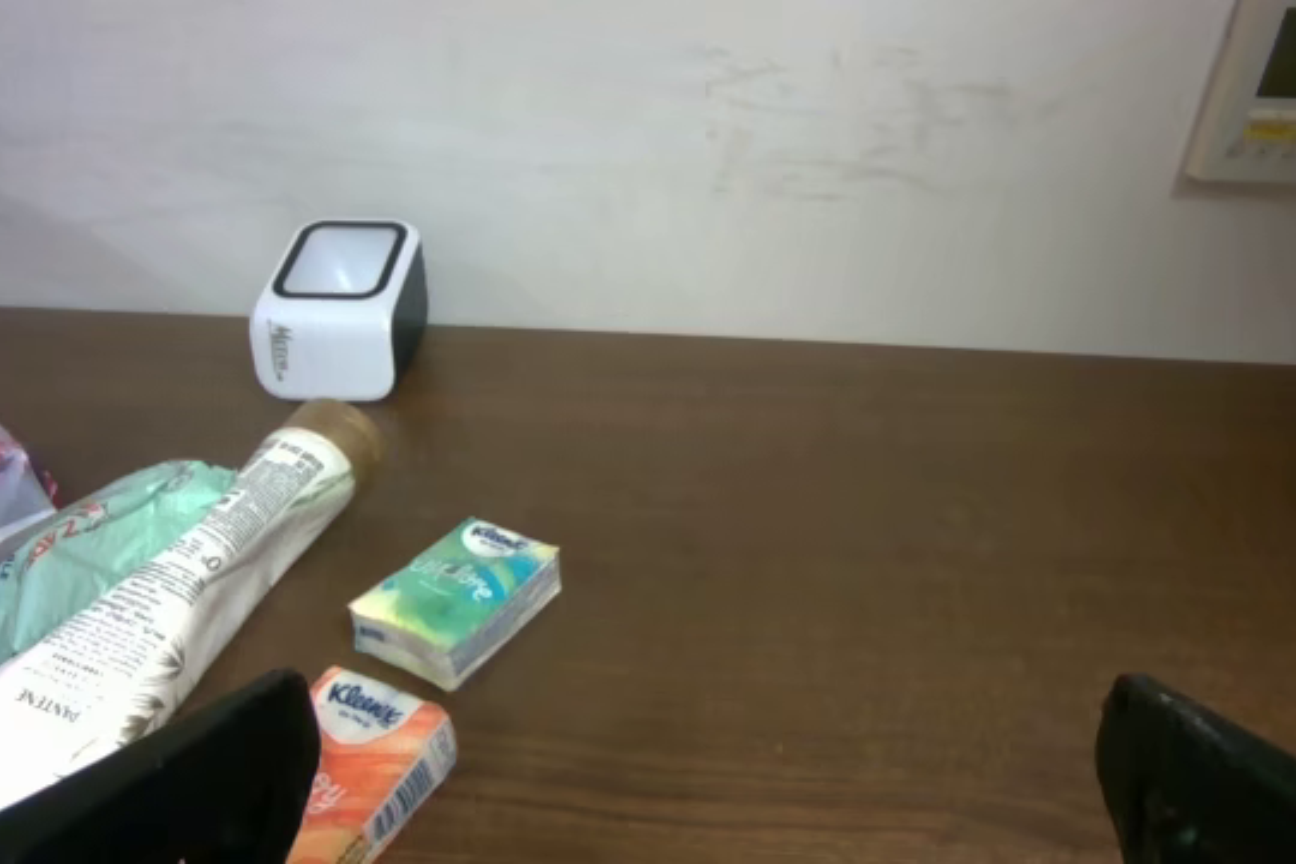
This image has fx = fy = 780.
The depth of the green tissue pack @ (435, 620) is 30.4 centimeters.
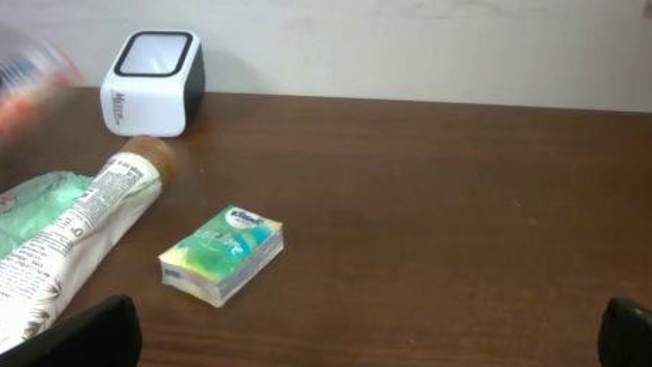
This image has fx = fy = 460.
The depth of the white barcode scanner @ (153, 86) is 48.8 centimeters.
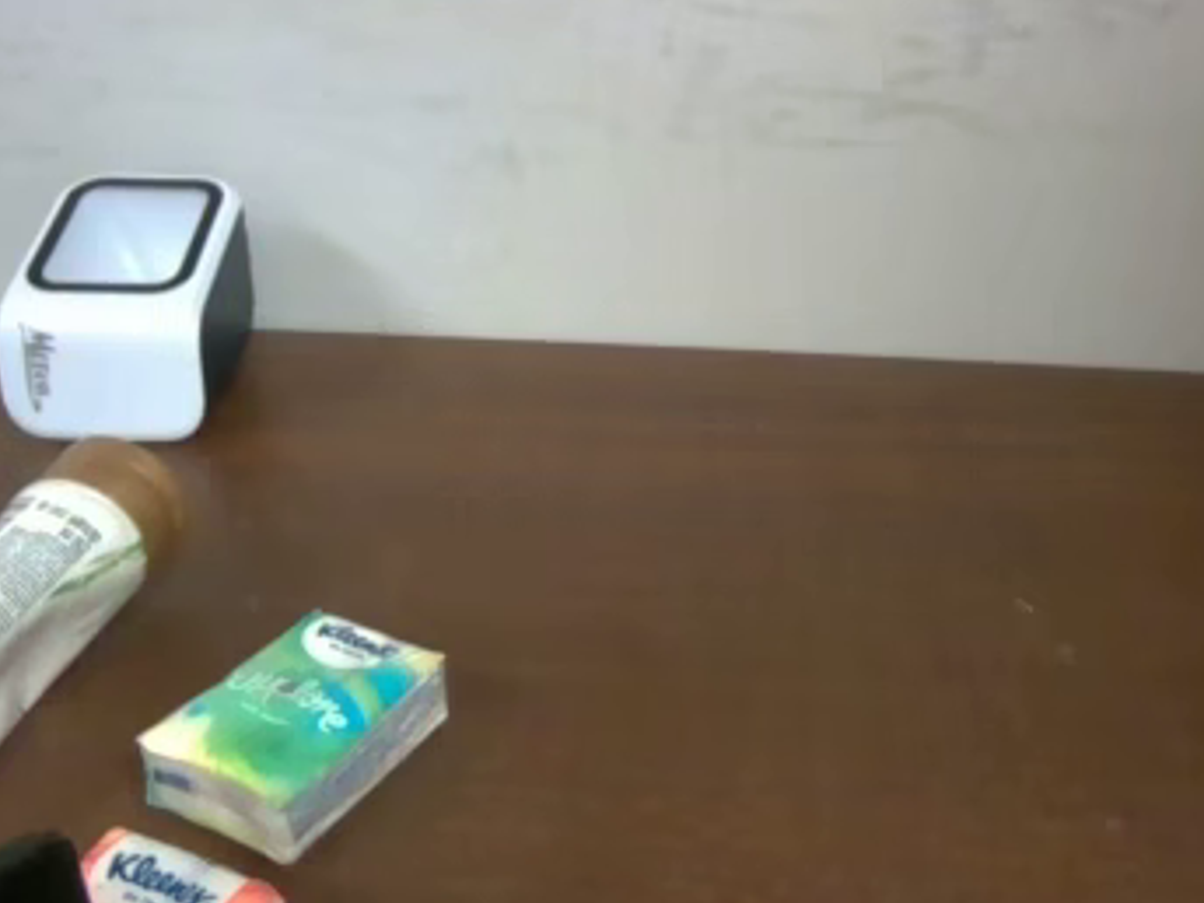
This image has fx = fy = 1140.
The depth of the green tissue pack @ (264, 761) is 30.4 centimeters.
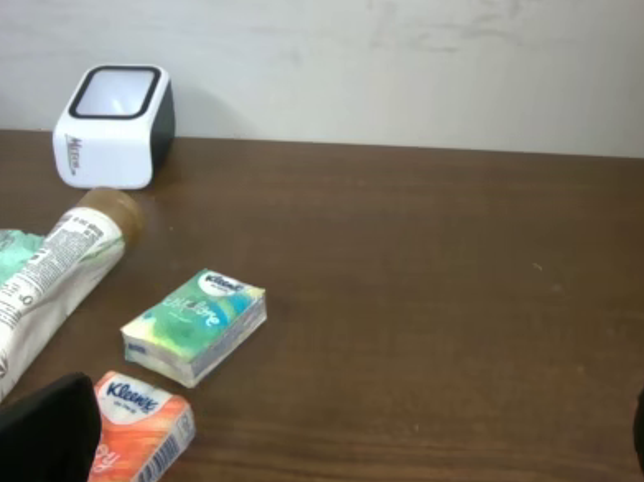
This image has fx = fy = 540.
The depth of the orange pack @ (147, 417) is 26.3 centimeters.
